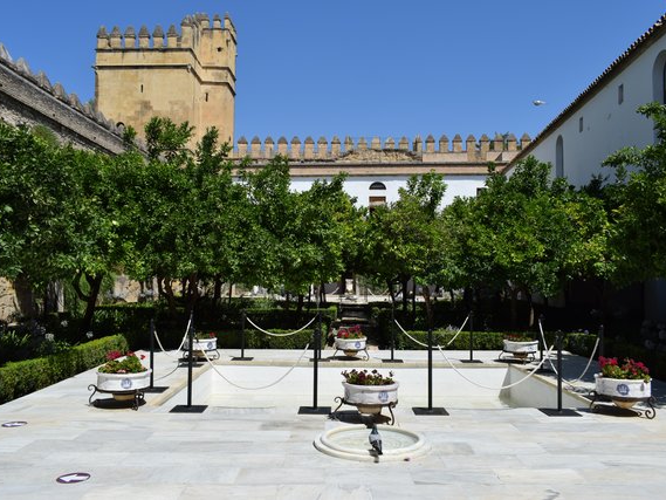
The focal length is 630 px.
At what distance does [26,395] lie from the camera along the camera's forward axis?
34.5ft

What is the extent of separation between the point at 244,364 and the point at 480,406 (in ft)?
16.9

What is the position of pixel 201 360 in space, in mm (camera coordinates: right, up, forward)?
(-3042, -2554, 14694)

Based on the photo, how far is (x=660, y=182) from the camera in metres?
10.2

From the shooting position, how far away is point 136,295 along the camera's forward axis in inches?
1103

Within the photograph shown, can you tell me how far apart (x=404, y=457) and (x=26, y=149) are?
27.1 feet

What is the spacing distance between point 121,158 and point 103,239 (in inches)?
132

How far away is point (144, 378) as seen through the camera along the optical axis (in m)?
9.50

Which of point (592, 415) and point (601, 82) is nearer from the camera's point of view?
point (592, 415)

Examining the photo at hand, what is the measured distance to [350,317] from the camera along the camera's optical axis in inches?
1061

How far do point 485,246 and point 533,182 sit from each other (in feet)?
13.3

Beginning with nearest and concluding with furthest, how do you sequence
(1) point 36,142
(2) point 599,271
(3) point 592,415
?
1. (3) point 592,415
2. (1) point 36,142
3. (2) point 599,271

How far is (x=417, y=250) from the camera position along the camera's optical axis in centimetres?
1857

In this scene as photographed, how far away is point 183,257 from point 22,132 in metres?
5.20

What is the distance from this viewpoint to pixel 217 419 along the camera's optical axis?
343 inches

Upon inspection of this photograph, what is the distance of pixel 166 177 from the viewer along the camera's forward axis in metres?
16.1

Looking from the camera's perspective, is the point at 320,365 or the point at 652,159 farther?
the point at 320,365

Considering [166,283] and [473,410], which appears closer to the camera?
[473,410]

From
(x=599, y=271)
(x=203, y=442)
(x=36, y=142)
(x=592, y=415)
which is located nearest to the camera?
(x=203, y=442)

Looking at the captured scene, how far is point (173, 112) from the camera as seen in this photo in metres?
39.7

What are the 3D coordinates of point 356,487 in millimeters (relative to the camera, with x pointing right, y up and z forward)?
(210, -2133, 5666)

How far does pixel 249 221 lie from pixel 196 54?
2790 centimetres

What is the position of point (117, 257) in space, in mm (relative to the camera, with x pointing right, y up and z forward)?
(-5126, -167, 15094)
